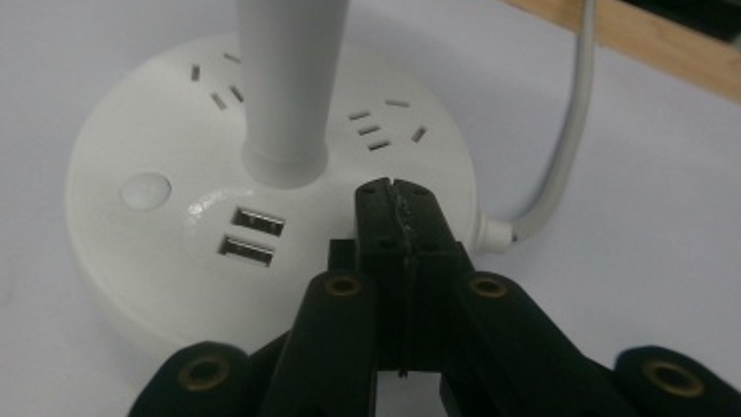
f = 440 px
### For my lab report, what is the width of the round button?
~0.5 inches

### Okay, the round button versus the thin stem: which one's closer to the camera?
the thin stem

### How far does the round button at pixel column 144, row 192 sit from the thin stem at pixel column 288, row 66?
~2.1 inches

